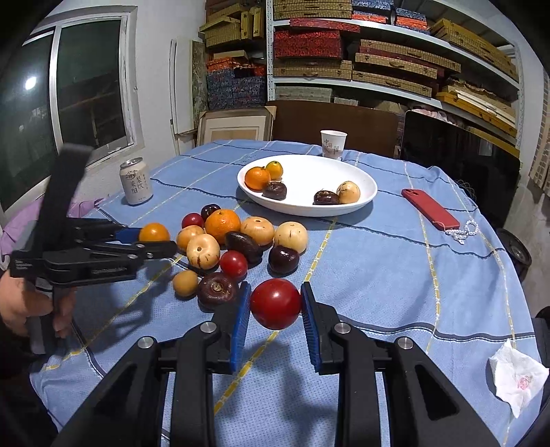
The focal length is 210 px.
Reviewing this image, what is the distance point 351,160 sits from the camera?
55.4cm

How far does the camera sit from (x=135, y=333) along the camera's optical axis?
6.29 inches

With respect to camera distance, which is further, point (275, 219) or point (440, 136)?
point (440, 136)

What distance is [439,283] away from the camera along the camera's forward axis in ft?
0.65

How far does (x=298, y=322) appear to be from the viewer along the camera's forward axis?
7.20 inches

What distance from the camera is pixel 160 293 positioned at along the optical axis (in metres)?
0.20

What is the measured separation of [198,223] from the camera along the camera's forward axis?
28.0cm

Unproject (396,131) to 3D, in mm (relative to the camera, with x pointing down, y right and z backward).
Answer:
(-646, 755, -1058)

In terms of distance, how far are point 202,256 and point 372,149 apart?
131.0 centimetres

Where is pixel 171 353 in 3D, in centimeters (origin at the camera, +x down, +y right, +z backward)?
(4.6, -4.1, -6.5)

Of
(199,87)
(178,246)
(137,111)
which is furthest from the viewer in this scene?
(199,87)

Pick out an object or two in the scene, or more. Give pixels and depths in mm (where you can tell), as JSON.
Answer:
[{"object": "red phone", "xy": [429, 208], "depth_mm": 342}, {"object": "red tomato", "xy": [276, 303], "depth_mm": 105}, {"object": "crumpled tissue", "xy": [517, 377]}, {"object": "paper cup", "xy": [332, 144], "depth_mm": 511}]

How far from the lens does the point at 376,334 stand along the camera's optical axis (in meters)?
0.17

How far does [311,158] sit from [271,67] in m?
1.18

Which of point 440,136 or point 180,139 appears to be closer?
point 440,136

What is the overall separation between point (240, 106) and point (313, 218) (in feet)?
5.01

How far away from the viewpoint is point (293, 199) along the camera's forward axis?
35.9 centimetres

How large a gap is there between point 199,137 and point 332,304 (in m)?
1.71
